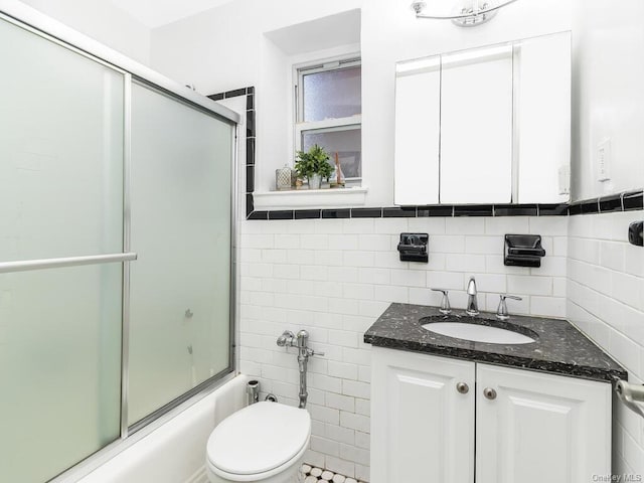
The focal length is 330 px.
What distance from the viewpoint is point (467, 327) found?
4.39 feet

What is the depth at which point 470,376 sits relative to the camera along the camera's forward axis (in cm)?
100

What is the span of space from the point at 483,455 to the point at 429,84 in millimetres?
1337

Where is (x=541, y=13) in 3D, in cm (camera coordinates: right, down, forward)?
(88, -91, 131)

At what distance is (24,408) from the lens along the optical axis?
3.26ft

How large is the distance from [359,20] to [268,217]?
1.13m

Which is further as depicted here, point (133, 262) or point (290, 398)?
point (290, 398)

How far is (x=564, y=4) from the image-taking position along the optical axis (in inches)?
50.4

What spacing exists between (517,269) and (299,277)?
1012 mm

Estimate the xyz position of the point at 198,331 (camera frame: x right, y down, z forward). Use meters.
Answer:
(-0.63, 0.46, 1.67)

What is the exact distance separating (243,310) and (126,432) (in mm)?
776

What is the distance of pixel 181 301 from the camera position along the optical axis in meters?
1.57

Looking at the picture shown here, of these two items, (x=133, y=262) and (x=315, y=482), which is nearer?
(x=133, y=262)

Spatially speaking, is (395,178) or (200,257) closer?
(395,178)

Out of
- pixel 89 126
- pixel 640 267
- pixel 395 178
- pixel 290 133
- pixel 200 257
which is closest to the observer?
pixel 640 267

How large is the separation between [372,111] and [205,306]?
1.30 m

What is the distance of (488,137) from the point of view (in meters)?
1.27

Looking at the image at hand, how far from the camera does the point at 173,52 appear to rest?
2068 mm

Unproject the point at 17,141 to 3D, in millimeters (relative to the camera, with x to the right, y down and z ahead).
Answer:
(-895, -294, 966)

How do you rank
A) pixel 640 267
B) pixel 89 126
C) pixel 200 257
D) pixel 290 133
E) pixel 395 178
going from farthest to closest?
pixel 290 133, pixel 200 257, pixel 395 178, pixel 89 126, pixel 640 267

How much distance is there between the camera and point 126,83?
1.27m

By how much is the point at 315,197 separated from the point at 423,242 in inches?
23.0

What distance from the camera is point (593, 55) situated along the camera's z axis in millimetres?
1065
